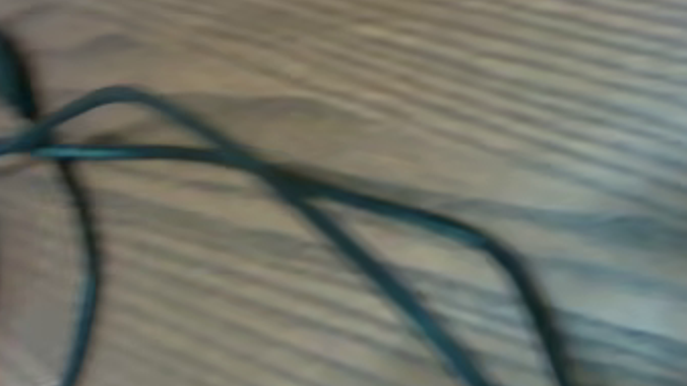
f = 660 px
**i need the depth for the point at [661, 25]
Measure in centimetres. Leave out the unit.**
15.0

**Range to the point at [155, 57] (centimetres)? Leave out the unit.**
23.0

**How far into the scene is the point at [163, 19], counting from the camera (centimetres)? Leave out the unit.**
23.1

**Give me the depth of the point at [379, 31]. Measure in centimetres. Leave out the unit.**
18.9

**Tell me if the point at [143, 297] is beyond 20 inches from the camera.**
No.

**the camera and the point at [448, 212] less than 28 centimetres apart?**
Yes.

